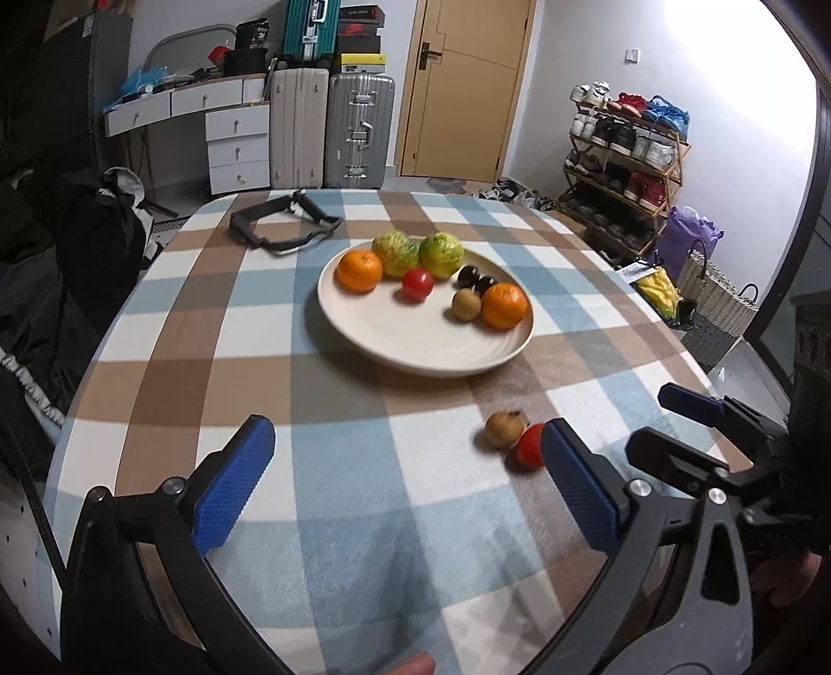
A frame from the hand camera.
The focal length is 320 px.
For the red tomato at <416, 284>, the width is 2.8 centimeters.
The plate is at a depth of 26.5 centimeters.
